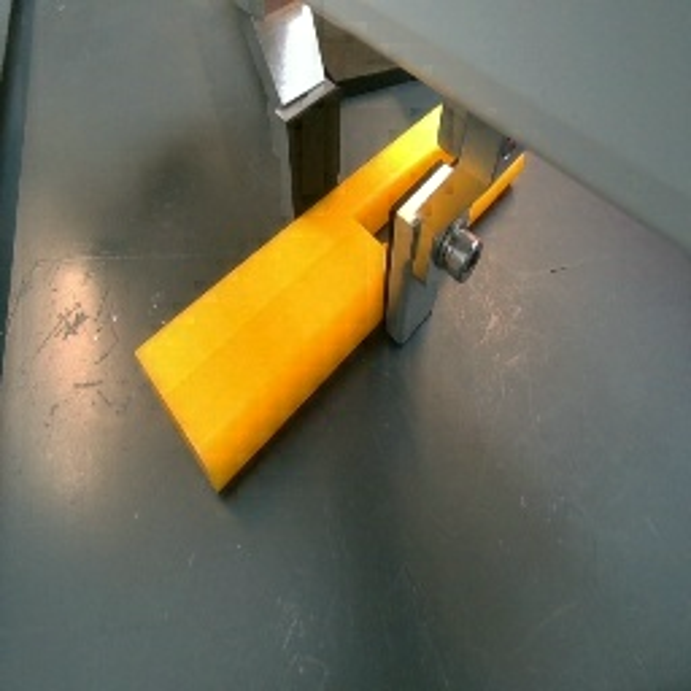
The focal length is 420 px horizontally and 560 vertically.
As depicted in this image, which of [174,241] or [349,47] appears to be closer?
[174,241]

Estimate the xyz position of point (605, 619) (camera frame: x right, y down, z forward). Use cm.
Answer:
(6.5, 5.0, 10.1)

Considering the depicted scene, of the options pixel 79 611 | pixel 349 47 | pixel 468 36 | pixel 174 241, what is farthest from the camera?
pixel 349 47

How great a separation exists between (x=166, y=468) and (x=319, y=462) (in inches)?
1.71

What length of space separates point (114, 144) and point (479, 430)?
17.9 centimetres

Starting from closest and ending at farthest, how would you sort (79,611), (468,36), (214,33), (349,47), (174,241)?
(468,36) → (79,611) → (174,241) → (349,47) → (214,33)

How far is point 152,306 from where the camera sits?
0.477ft

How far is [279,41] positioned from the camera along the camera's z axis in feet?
0.39

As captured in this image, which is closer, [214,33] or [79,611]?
[79,611]

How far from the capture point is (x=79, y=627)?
100 millimetres

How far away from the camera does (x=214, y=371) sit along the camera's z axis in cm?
11.2

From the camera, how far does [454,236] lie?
111 millimetres

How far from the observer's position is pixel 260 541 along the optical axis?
10.9 centimetres

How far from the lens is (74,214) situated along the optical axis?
167 mm

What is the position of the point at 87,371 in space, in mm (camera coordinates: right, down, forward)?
(-79, 6, 133)

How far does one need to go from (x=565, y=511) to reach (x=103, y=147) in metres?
0.21

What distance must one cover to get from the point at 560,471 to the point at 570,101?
87 mm

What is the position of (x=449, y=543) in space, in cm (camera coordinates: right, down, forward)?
(2.9, 3.9, 10.9)

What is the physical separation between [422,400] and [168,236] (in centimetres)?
10.6

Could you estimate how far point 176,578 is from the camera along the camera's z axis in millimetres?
105

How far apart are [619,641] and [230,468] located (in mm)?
99

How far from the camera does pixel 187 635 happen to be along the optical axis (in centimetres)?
9.9

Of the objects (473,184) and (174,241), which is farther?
(174,241)
